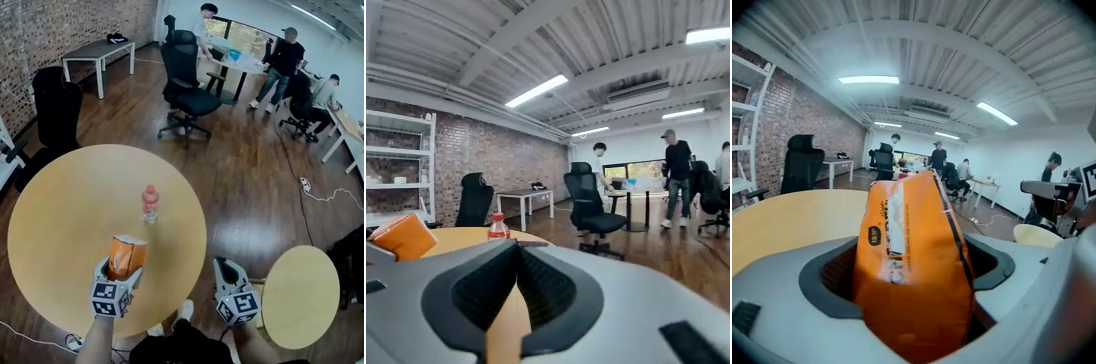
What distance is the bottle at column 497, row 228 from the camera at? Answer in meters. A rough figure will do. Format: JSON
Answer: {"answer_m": 0.4}
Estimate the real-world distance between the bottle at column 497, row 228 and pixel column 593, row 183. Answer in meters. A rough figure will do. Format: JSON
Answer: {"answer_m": 1.7}
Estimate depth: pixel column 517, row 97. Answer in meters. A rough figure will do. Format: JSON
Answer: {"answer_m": 2.1}
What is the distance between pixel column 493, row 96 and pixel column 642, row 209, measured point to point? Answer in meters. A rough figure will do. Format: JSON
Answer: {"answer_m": 4.1}
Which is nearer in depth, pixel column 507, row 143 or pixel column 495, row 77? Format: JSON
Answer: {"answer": "pixel column 495, row 77"}
